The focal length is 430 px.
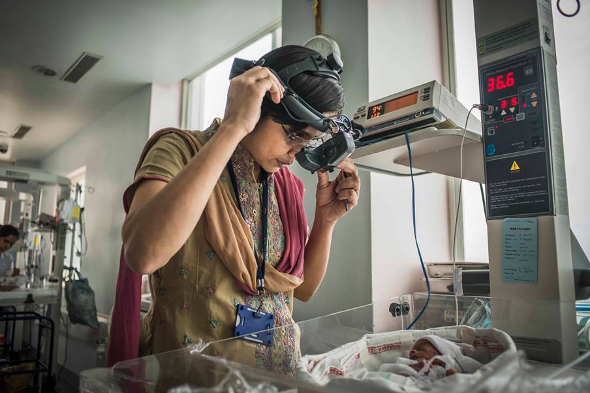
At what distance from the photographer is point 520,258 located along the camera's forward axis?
3.38ft

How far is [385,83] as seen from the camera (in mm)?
2022

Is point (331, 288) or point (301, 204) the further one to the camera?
point (331, 288)

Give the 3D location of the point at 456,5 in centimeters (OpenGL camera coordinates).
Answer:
(89, 106, -237)

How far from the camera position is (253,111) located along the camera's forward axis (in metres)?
0.80

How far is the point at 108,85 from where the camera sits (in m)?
4.23

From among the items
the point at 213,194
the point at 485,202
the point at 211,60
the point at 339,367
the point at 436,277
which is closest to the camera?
the point at 339,367

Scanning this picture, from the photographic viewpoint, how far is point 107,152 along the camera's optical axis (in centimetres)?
477

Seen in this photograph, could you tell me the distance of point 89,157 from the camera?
523cm

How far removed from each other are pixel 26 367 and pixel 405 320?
14.0ft

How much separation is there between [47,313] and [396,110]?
12.0 ft

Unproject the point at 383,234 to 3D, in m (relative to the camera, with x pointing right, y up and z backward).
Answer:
(0.39, -0.17, -1.92)

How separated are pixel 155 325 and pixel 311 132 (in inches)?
21.5

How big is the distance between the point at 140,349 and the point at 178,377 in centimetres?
43

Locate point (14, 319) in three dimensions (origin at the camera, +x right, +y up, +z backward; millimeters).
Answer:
(-1810, -794, -2748)

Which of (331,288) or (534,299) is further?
(331,288)

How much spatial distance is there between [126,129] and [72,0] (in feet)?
5.74

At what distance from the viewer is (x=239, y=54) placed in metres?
3.63

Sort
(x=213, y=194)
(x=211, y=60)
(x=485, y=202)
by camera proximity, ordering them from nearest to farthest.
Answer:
(x=213, y=194), (x=485, y=202), (x=211, y=60)

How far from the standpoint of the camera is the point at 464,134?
1086 millimetres

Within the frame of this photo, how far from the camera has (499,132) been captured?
1.09 meters

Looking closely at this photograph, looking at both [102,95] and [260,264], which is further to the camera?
[102,95]

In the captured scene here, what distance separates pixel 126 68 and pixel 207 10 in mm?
1273
